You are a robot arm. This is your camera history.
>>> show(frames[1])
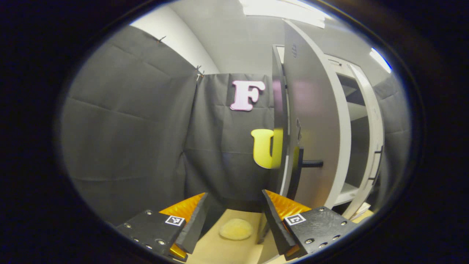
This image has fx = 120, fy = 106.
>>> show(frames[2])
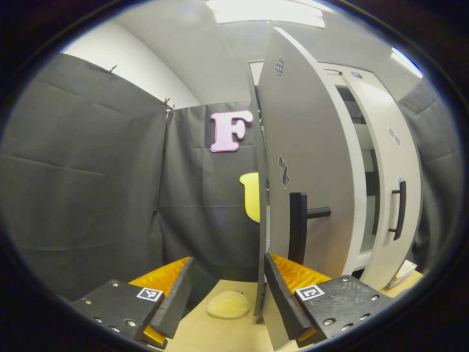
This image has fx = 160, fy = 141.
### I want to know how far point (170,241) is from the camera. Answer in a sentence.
Point (170,241) lies at roughly 830 millimeters from the camera.

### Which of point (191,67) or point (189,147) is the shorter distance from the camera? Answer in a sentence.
Measured from the camera, the closer of point (191,67) and point (189,147) is point (189,147).

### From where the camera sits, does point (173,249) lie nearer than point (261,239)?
No

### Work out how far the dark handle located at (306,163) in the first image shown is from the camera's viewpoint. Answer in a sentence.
The dark handle located at (306,163) in the first image shown is at a depth of 119 millimeters.

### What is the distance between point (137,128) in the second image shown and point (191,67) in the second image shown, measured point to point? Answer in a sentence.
The distance separating point (137,128) in the second image shown and point (191,67) in the second image shown is roughly 1859 millimeters.

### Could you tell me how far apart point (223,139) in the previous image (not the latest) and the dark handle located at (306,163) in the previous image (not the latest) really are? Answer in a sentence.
The segment joining point (223,139) in the previous image (not the latest) and the dark handle located at (306,163) in the previous image (not the latest) has a length of 776 millimeters.

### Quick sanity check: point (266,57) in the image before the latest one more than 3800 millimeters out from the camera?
No

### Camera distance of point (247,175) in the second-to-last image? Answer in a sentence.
The distance from the camera to point (247,175) in the second-to-last image is 800 millimeters.

